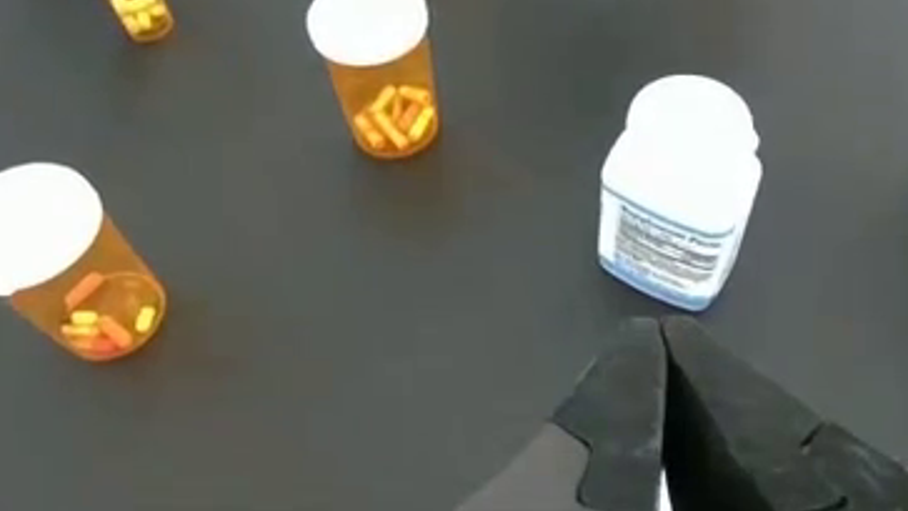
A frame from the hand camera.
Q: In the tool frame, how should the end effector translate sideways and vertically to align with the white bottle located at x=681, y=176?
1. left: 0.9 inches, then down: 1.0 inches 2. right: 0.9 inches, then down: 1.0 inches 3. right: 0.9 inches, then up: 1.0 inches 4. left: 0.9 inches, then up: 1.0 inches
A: 2.
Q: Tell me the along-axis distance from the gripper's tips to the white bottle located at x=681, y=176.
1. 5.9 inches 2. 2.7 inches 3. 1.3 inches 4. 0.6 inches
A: 1.
